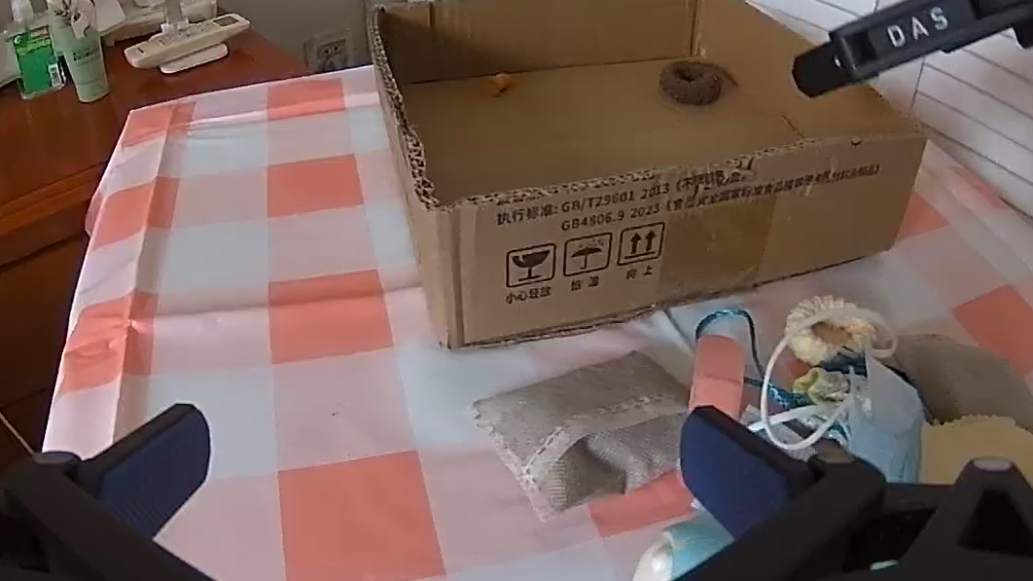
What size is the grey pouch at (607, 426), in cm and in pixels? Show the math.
Physical size ≈ 7.3 cm
Endpoints: (503, 461), (687, 400)
Size in the image = √((687 - 503)² + (461 - 400)²) = 194 px
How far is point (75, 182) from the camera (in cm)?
55.5
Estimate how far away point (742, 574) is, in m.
0.067
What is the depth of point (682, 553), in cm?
18.6
